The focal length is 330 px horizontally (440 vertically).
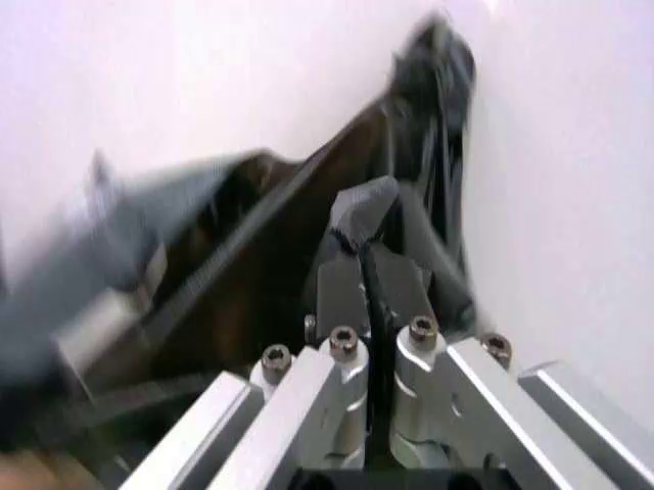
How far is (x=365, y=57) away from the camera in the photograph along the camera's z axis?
30.1cm

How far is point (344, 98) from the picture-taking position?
314mm

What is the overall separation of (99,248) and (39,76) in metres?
0.53

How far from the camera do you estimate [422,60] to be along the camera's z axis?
224mm

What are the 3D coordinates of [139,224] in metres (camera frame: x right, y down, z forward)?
(-0.087, -0.008, 0.155)

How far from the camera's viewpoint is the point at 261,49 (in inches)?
13.51

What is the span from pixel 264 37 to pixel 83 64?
11.91 inches

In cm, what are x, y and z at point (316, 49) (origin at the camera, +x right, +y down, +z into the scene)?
(-0.8, -14.4, 31.9)

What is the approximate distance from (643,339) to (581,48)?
6.61 inches

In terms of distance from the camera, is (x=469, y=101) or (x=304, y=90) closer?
(x=469, y=101)

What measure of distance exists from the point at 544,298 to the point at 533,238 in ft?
0.13

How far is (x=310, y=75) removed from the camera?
12.80 inches

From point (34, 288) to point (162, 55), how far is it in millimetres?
326

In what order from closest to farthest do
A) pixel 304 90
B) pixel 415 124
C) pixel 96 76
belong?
pixel 415 124 < pixel 304 90 < pixel 96 76

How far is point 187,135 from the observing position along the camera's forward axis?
1.311 feet

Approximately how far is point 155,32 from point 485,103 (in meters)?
0.38

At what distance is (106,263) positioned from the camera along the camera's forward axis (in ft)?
0.49

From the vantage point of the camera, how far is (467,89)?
0.23 m

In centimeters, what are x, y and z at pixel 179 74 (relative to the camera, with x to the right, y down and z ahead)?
(-17.3, -15.6, 39.2)

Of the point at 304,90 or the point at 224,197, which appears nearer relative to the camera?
the point at 224,197

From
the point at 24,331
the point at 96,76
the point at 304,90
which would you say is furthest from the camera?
the point at 96,76

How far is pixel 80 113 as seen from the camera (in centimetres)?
47.6
